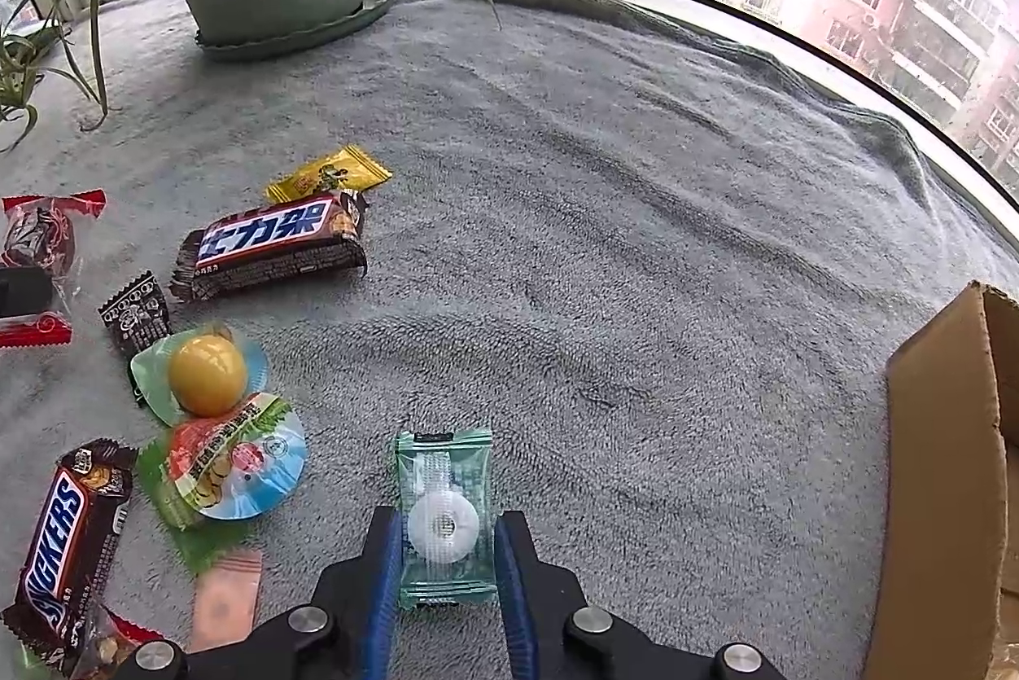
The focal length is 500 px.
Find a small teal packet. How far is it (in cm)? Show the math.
Location: (441, 472)
Endpoints: (442, 433), (449, 603)
Apparent size = sqrt((449 - 442)^2 + (603 - 433)^2) = 170 px
True size ≈ 4.6 cm
Distance = focal length * true size / apparent size = 500 * 4.6 / 170 = 13.5 cm
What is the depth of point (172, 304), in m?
0.178
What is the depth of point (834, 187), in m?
0.196
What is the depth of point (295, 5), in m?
0.238
